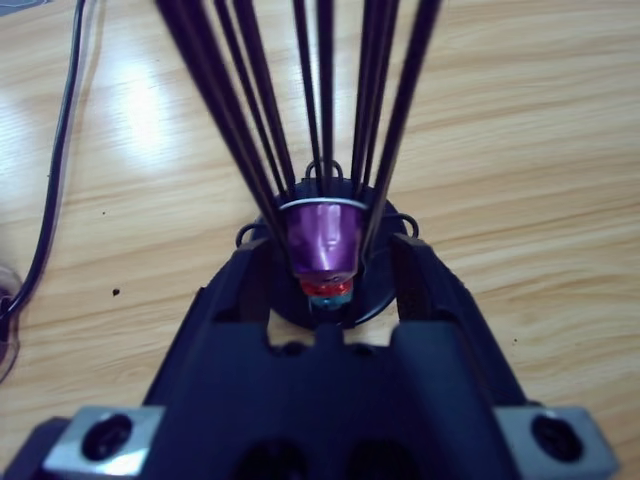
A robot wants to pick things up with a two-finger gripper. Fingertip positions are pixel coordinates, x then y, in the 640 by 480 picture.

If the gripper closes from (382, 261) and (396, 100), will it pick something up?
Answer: Yes

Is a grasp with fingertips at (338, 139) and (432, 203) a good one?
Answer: Yes

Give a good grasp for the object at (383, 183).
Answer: [[344, 165], [425, 181]]

